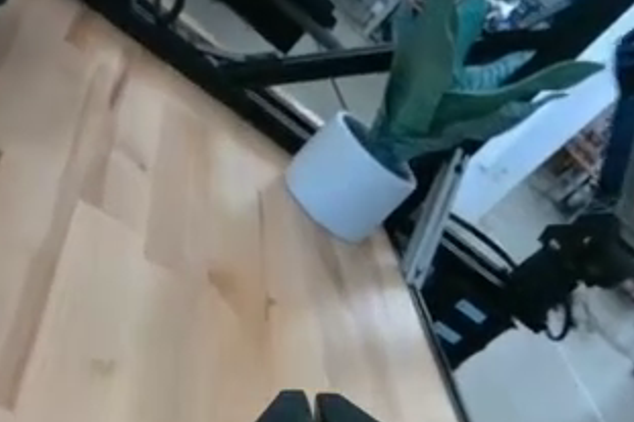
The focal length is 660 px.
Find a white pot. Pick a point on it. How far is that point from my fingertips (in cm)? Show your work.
Where the fingertips would meet: pixel (313, 419), depth ≈ 11.0 cm
White pot: pixel (349, 192), depth ≈ 54.9 cm
Forward = object depth - fingertip depth = 54.9 - 11.0 = 43.9 cm
Right of the fingertips ≈ 7.0 cm
Down from the fingertips ≈ -11.2 cm
Straight-line distance = √(forward² + right² + down²) = √(43.9² + 7.0² + (-11.2)²) = 45.8 cm
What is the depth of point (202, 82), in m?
0.595
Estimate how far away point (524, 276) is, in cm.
77.5
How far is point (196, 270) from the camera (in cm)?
38.7
